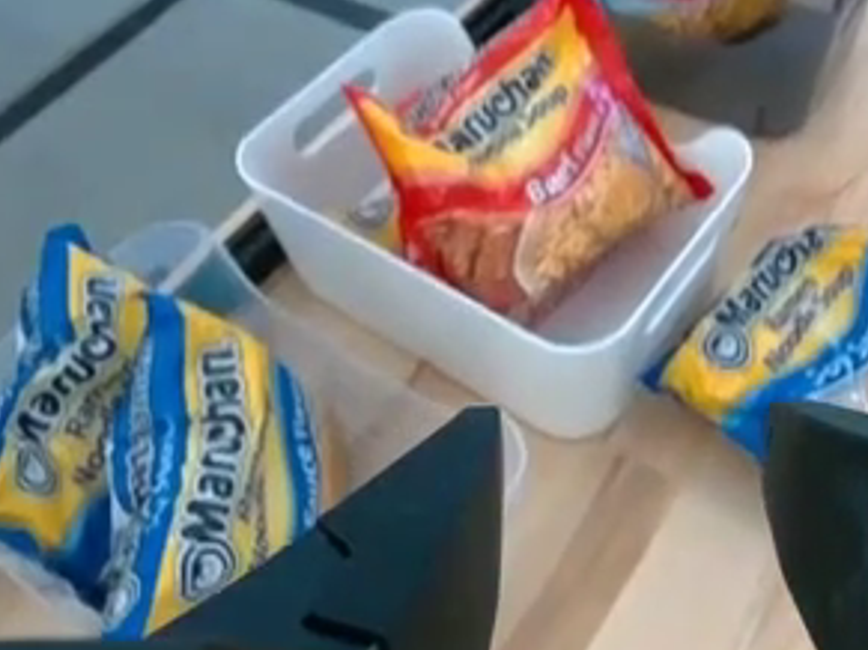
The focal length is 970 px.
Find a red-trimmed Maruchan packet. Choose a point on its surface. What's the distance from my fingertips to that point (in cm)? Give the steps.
Where the fingertips would meet: pixel (629, 449), depth ~ 11.0 cm
Red-trimmed Maruchan packet: pixel (535, 168), depth ~ 40.5 cm
Ahead = object depth - fingertip depth = 40.5 - 11.0 = 29.5 cm
Right of the fingertips ~ -1.2 cm
Down from the fingertips ~ -6.6 cm
Distance = sqrt(ahead**2 + right**2 + down**2) = sqrt(29.5**2 + (-1.2)**2 + (-6.6)**2) = 30.3 cm
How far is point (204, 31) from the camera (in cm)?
180.7
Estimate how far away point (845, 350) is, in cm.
40.5
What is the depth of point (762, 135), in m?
0.535
